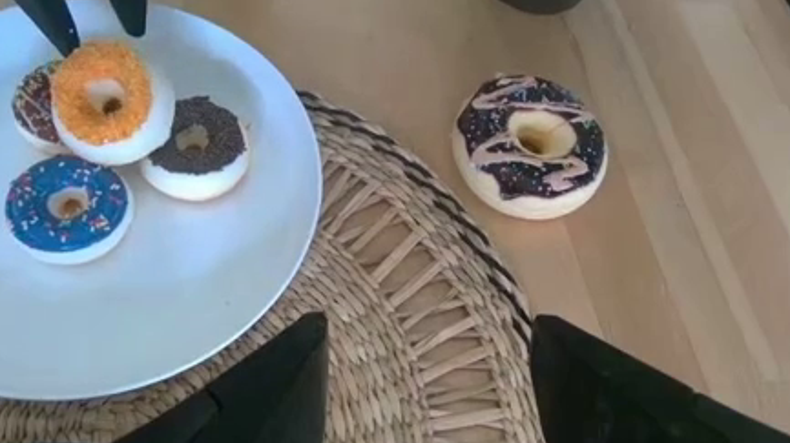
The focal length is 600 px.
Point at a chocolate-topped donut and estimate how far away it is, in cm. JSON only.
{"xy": [528, 135], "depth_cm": 31.0}
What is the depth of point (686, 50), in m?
0.395
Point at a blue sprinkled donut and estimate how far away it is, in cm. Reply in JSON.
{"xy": [70, 201], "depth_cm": 24.5}
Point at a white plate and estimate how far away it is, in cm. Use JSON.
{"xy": [24, 329], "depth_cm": 23.9}
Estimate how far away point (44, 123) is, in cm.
25.9
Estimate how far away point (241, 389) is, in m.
0.076
